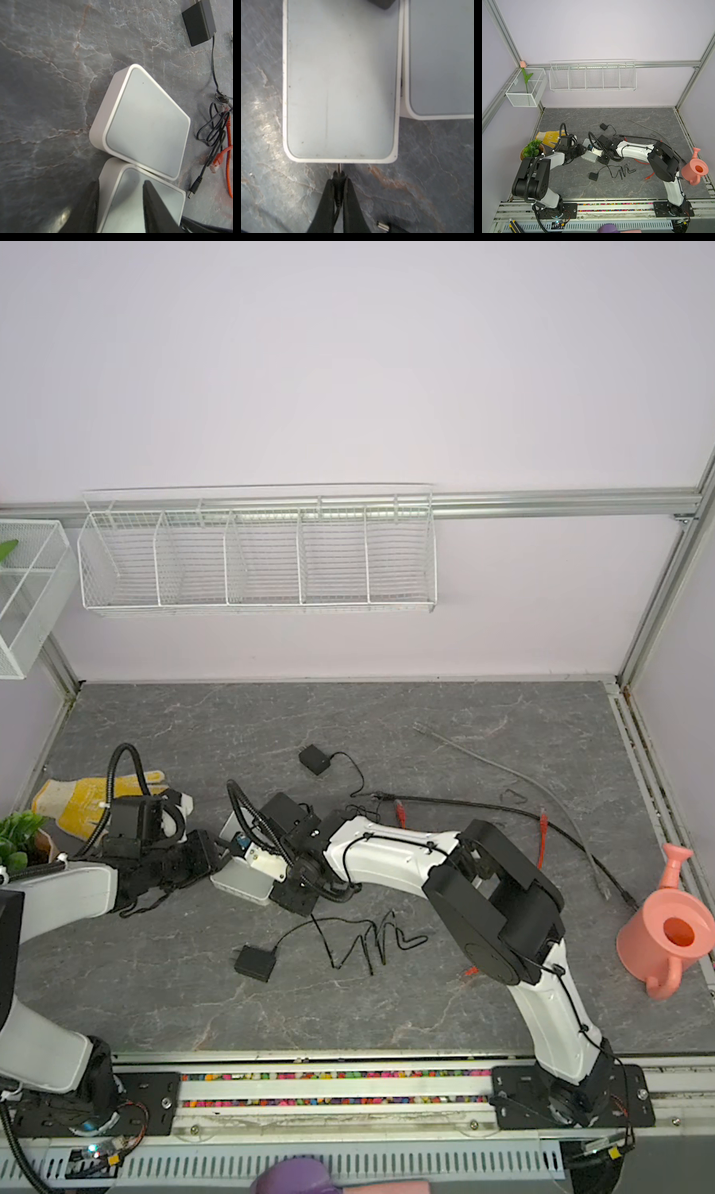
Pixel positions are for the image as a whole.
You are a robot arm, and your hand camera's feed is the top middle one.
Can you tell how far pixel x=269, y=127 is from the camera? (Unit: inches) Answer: 4
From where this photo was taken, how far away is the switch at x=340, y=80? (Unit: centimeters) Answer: 8
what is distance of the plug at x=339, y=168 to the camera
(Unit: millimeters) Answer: 100
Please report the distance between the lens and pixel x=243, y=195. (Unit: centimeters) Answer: 9
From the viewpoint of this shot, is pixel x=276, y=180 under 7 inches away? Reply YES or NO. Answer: YES.
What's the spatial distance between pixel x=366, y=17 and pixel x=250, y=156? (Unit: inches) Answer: 5
